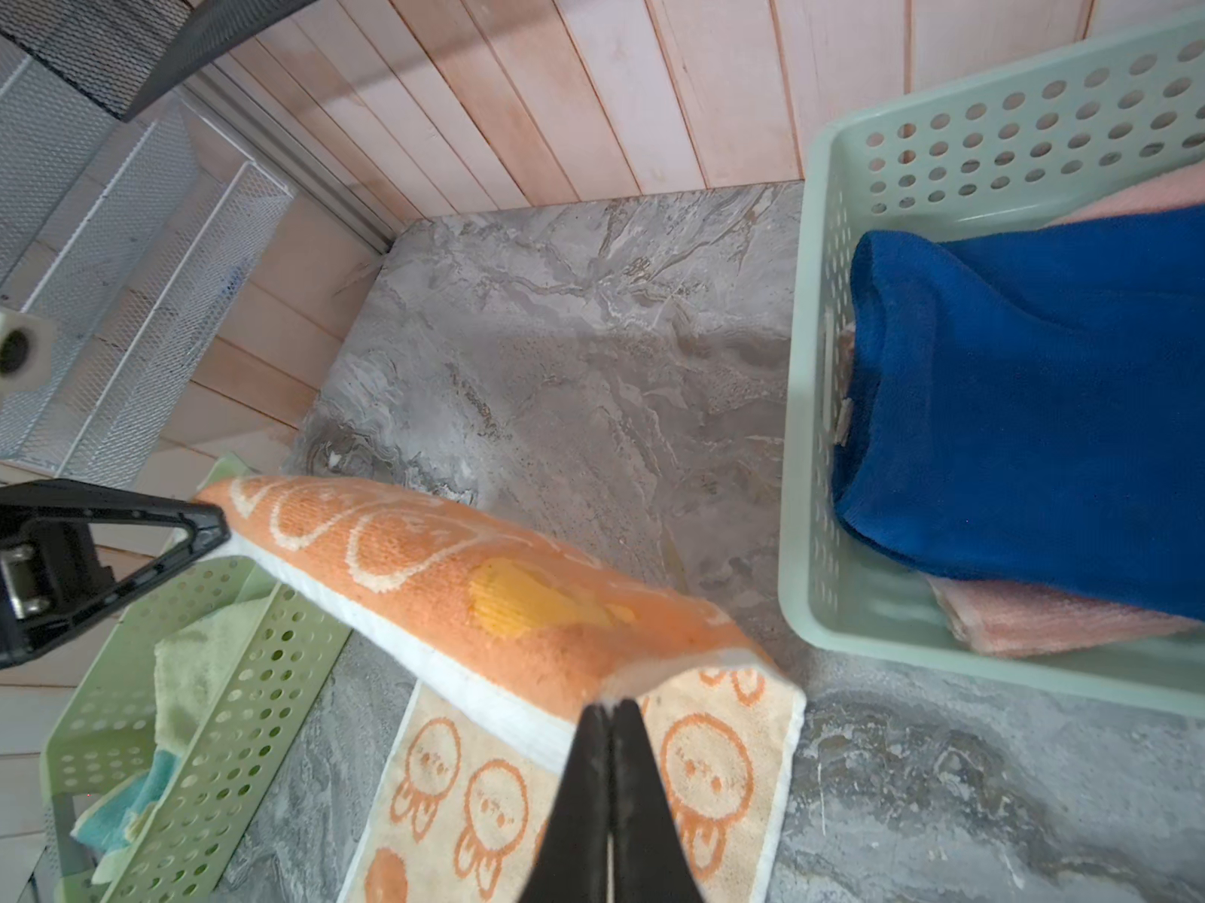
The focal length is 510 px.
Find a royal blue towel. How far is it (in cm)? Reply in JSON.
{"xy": [1105, 437], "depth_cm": 20.2}
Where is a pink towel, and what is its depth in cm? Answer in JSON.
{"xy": [1011, 618], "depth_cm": 20.2}
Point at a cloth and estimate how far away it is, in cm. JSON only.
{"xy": [197, 653], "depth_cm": 43.6}
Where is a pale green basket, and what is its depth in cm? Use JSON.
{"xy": [102, 741], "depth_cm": 46.8}
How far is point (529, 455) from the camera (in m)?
0.405
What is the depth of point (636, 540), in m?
0.332
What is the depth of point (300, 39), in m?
0.454
